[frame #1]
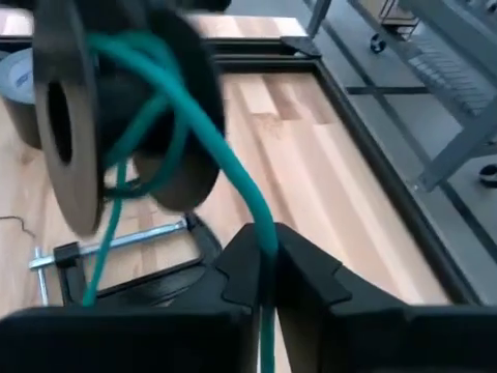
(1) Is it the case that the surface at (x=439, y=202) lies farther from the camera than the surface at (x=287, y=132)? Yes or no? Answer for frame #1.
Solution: Yes.
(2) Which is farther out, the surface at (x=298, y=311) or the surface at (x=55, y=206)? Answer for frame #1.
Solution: The surface at (x=55, y=206).
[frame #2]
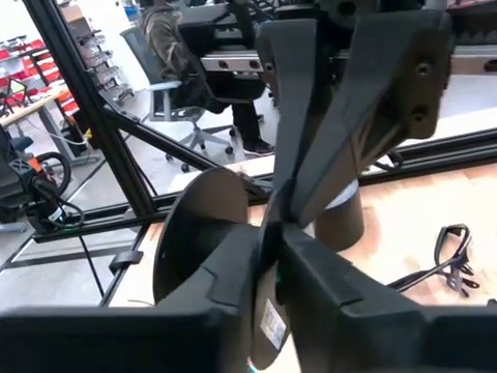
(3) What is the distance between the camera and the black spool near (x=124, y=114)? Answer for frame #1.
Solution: About 88 mm.
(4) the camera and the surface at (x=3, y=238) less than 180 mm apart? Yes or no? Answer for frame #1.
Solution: No.
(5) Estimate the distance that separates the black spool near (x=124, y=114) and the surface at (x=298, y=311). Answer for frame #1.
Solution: About 66 mm.
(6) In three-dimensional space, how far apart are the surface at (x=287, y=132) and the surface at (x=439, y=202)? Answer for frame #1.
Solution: About 1376 mm.
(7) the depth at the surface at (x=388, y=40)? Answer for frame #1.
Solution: About 1546 mm.
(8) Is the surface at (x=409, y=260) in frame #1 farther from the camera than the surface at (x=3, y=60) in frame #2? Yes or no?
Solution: No.
